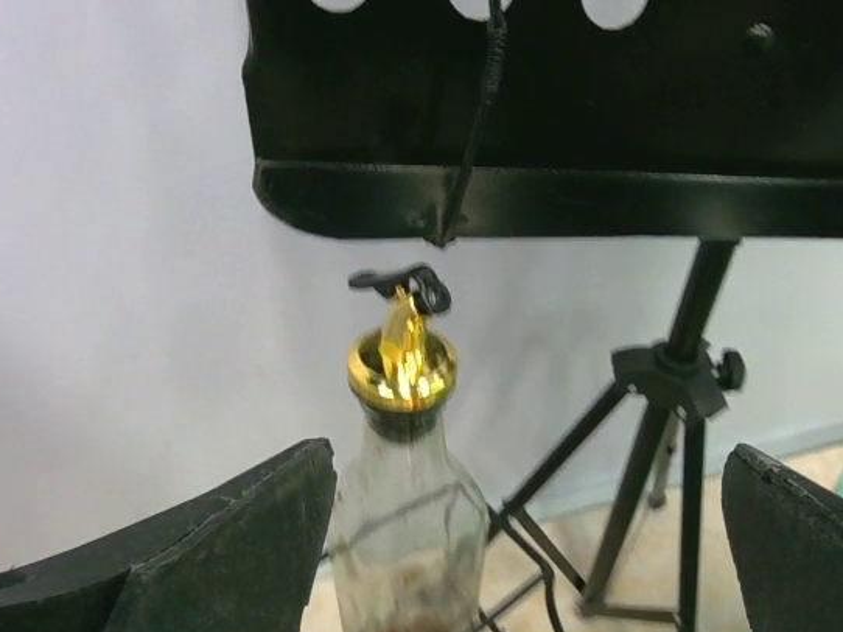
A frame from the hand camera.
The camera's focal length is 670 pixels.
If the gripper moved left, as seen from its wrist camera, would that carry it toward the bottle located at (406, 540)?
Yes

In pixel coordinates where y counts downward from the top row, which of the gold cap located at (402, 357) or the bottle located at (406, 540) has the smaller y value?
The gold cap

